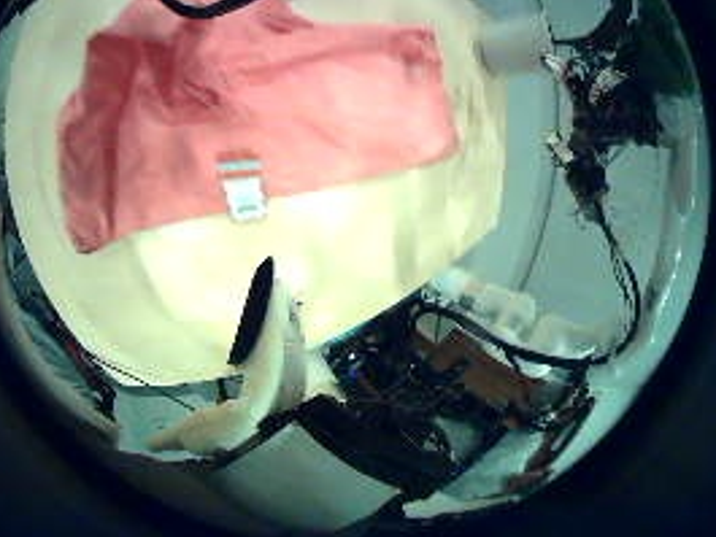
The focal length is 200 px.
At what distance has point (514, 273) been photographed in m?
1.204

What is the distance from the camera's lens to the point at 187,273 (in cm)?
22.4

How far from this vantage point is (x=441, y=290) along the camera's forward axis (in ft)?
2.020

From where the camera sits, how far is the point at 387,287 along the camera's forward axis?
1.517 ft

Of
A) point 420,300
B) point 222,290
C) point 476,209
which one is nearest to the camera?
point 222,290

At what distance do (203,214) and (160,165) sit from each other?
0.227 feet

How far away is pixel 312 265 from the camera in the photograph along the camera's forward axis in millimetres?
321

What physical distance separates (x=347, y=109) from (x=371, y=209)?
164 millimetres

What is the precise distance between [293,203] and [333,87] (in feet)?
0.524

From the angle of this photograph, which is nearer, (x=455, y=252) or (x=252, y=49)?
(x=252, y=49)

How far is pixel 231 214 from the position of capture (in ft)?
0.636

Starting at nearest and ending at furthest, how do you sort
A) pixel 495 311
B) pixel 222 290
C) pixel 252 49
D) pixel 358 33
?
pixel 252 49, pixel 358 33, pixel 222 290, pixel 495 311

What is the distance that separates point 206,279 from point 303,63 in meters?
0.300

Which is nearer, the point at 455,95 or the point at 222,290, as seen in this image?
the point at 222,290

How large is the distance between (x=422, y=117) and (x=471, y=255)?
4.421ft

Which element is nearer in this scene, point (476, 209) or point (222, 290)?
point (222, 290)

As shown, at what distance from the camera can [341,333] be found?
1.508 ft

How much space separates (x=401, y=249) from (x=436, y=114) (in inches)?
10.95

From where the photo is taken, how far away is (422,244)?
461 mm

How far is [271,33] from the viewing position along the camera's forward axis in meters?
0.098

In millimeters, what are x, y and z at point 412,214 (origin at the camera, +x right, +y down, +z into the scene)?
(107, -99, 391)

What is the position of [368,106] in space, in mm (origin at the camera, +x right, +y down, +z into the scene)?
(19, -209, 212)

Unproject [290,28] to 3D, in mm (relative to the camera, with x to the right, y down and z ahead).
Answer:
(-70, -237, 101)
